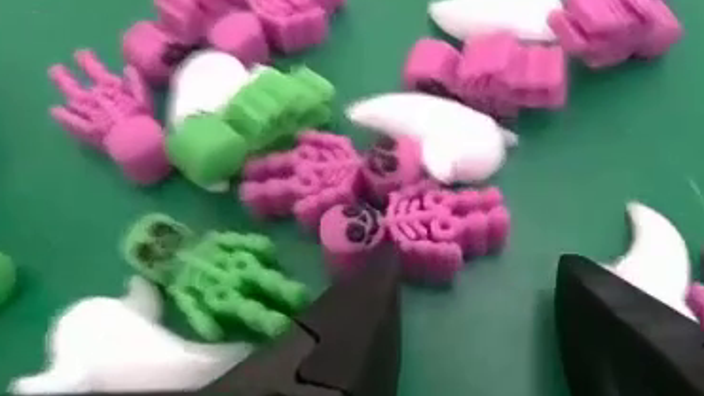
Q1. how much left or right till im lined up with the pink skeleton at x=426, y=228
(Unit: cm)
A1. 1.2 cm to the left

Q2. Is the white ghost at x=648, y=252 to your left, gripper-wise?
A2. no

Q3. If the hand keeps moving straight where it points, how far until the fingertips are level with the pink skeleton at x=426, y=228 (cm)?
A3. 0.9 cm

